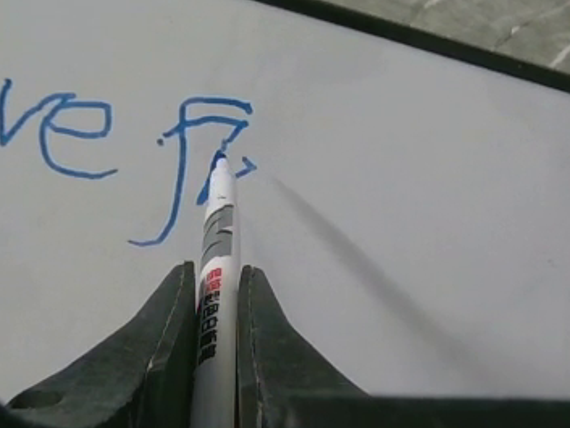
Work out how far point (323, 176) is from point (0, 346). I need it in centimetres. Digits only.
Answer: 17.8
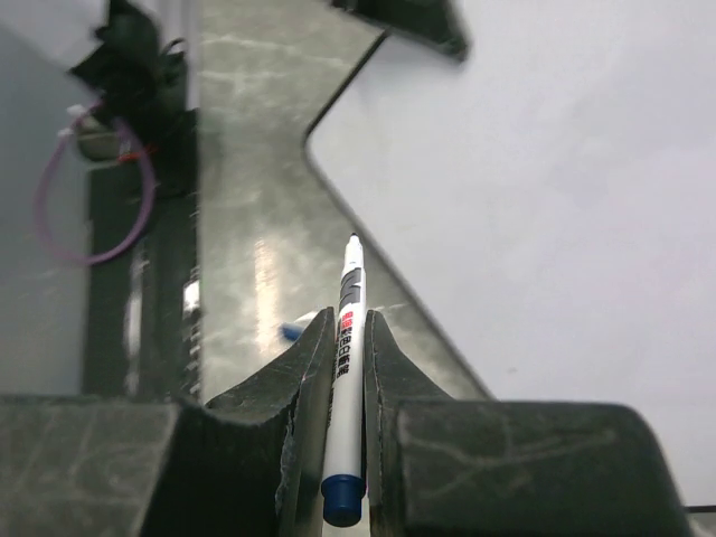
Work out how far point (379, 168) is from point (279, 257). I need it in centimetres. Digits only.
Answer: 17.9
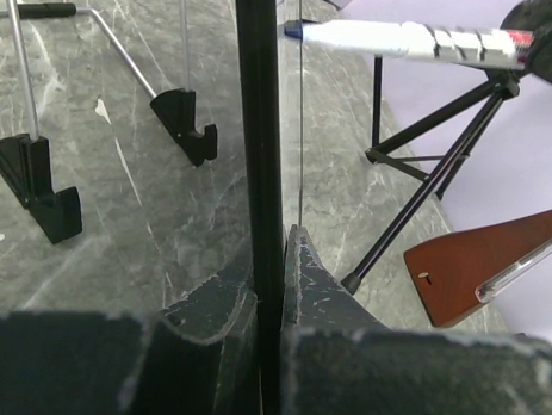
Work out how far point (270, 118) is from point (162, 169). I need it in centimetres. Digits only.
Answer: 33.2
